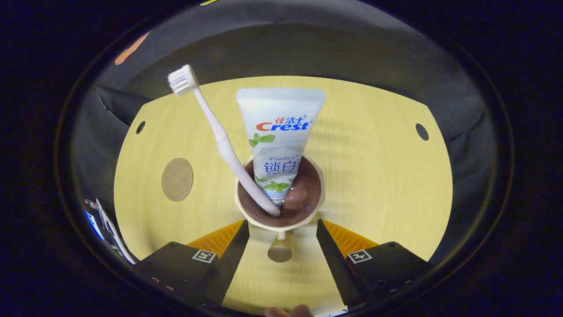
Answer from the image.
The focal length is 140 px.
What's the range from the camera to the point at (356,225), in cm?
I'd say 18.4 cm.
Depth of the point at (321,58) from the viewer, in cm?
Roughly 22.0 cm from the viewpoint.
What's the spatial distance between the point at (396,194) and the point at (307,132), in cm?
About 24.1 cm, straight-line.
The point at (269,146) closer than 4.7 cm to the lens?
no
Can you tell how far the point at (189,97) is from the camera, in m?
Roughly 0.291 m.
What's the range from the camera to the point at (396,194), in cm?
About 19.1 cm.
